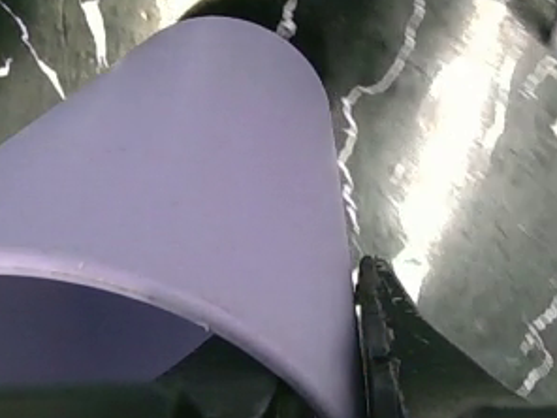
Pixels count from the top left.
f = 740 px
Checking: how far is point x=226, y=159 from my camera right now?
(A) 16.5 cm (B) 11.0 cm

(B)

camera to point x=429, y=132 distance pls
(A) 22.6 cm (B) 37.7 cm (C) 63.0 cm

(A)

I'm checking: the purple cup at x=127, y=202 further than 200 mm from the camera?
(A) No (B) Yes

(A)

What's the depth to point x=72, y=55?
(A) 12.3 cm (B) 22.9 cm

(B)

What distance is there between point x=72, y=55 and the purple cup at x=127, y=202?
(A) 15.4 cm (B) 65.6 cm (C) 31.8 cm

(A)

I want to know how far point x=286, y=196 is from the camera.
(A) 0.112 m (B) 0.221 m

(A)

